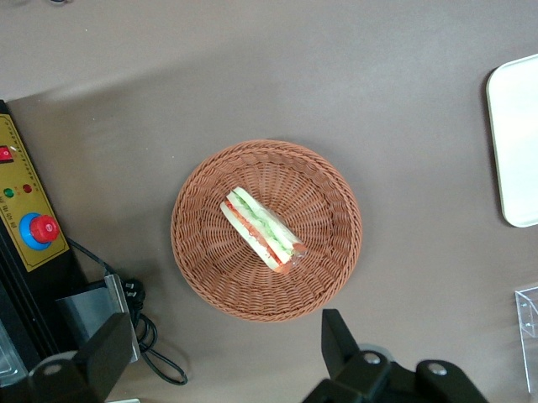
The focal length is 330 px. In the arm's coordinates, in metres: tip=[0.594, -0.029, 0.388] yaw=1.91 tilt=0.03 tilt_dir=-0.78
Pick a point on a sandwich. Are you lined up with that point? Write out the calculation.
Sandwich: pixel (262, 230)
Going straight down, the gripper lands at: (268, 197)
Gap right in the picture ~ -0.007 m
Gap up in the picture ~ -0.034 m
Picture right, in the arm's axes = (cos(yaw), sin(yaw)) = (cos(1.91), sin(1.91)) = (-0.333, 0.943)
Picture up, in the arm's axes = (-sin(yaw), cos(yaw)) = (-0.943, -0.333)
Move = gap right * picture right + gap up * picture up = -0.007 * (-0.333, 0.943) + (-0.034) * (-0.943, -0.333) = (0.034, 0.005) m
New position = tip + move = (0.594, -0.029) + (0.034, 0.005) = (0.628, -0.024) m
Length of the move = sqrt(0.034**2 + 0.005**2) = 0.034 m
Lined up (within 0.02 m)? 0.034 >= 0.02, so no
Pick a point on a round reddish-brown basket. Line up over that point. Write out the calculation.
Round reddish-brown basket: pixel (324, 189)
Going straight down, the gripper lands at: (268, 197)
Gap right in the picture ~ 0.087 m
Gap up in the picture ~ 0.013 m
Picture right, in the arm's axes = (cos(yaw), sin(yaw)) = (cos(1.91), sin(1.91)) = (-0.333, 0.943)
Picture up, in the arm's axes = (-sin(yaw), cos(yaw)) = (-0.943, -0.333)
Move = gap right * picture right + gap up * picture up = 0.087 * (-0.333, 0.943) + 0.013 * (-0.943, -0.333) = (-0.041, 0.078) m
New position = tip + move = (0.594, -0.029) + (-0.041, 0.078) = (0.553, 0.049) m
Length of the move = sqrt((-0.041)**2 + 0.078**2) = 0.088 m
Lined up to begin with (within 0.02 m)? 0.088 >= 0.02, so no
